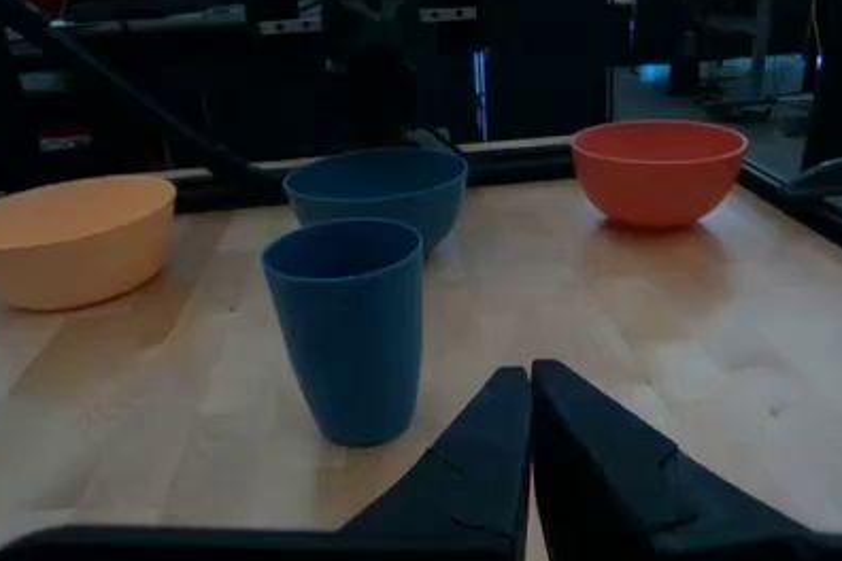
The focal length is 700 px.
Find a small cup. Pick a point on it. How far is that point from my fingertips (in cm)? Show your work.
Where the fingertips would meet: pixel (523, 390), depth ≈ 10.9 cm
Small cup: pixel (358, 381), depth ≈ 32.6 cm
Ahead = object depth - fingertip depth = 32.6 - 10.9 = 21.7 cm
Right of the fingertips ≈ -5.7 cm
Down from the fingertips ≈ 3.3 cm
Total distance = √(ahead² + right² + down²) = √(21.7² + (-5.7)² + 3.3²) = 22.7 cm
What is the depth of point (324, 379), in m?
0.325
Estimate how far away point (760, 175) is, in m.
0.668
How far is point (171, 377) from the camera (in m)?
0.423
